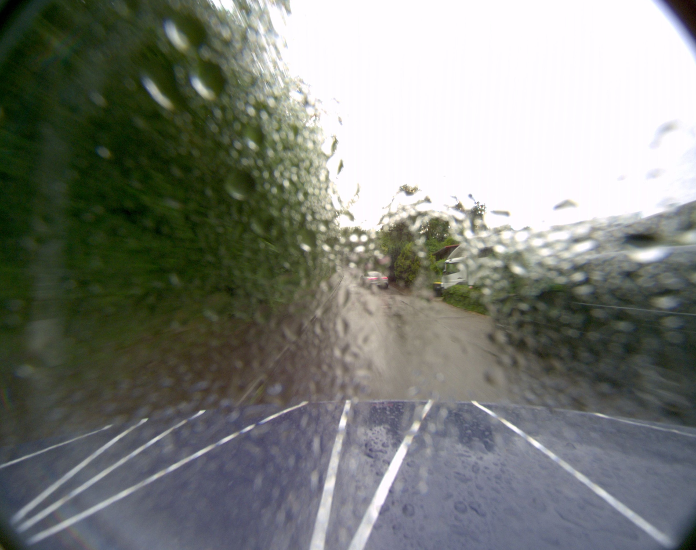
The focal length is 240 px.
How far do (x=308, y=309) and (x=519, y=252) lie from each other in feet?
33.6

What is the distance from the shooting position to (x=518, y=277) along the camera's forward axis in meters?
8.98

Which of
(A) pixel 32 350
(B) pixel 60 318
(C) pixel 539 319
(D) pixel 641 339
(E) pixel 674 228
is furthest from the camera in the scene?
(E) pixel 674 228

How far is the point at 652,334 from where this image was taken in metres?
2.71

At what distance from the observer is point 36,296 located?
222 cm

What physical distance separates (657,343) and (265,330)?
6.95 metres

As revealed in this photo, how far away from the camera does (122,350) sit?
9.34 feet

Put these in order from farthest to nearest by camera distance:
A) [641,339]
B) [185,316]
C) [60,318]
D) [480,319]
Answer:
[480,319], [185,316], [641,339], [60,318]

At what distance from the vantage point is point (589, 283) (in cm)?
346

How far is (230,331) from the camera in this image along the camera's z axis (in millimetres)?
6054

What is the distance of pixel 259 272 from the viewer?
7577 mm

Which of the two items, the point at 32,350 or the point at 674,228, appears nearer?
the point at 32,350

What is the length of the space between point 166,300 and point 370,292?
17.6 meters

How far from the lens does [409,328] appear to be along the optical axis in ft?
26.7

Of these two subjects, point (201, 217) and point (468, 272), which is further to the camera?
point (468, 272)

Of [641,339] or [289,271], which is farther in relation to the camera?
[289,271]

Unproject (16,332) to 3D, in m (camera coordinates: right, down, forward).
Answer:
(-3.35, 0.55, 2.46)

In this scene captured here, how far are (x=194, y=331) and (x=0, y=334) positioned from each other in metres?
2.81

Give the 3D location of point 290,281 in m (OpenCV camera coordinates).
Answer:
(-3.08, 0.17, 12.83)

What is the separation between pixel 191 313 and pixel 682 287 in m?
7.08

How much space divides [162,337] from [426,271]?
17402 mm

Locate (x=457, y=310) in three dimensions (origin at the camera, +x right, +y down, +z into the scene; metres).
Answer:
(5.03, 1.50, 11.37)

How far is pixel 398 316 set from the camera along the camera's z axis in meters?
10.6
